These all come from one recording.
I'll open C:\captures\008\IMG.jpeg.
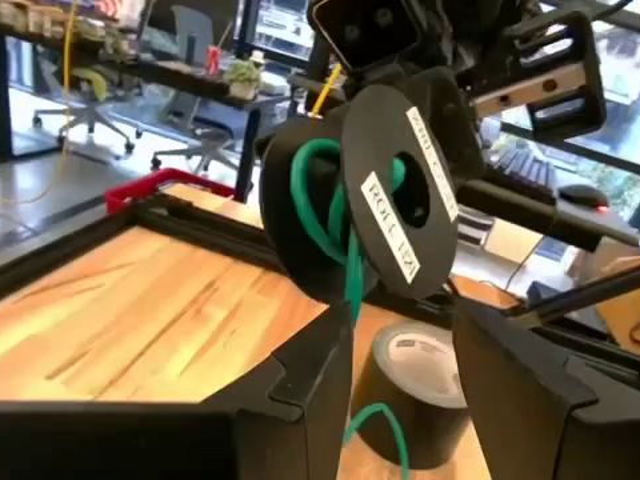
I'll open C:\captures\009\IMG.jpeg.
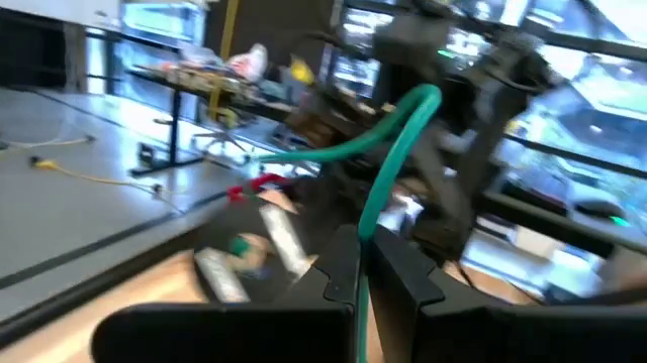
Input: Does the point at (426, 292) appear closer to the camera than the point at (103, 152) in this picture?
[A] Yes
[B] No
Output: [A] Yes
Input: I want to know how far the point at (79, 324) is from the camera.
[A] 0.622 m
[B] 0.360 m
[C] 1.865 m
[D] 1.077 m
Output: [B] 0.360 m
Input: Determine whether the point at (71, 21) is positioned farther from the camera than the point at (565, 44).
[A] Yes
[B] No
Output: [A] Yes
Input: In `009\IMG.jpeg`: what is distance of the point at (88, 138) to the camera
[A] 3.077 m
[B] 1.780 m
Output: [A] 3.077 m
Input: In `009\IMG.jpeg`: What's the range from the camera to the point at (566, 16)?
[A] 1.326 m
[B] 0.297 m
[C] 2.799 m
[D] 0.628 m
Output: [C] 2.799 m
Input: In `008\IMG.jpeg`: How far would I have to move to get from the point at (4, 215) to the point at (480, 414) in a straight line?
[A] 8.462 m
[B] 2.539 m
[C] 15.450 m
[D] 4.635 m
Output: [B] 2.539 m
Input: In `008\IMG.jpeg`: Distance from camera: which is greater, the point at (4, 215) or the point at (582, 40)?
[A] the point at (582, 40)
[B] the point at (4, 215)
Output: [B] the point at (4, 215)
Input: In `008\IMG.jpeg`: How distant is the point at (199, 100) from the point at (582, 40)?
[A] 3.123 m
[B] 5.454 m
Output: [A] 3.123 m
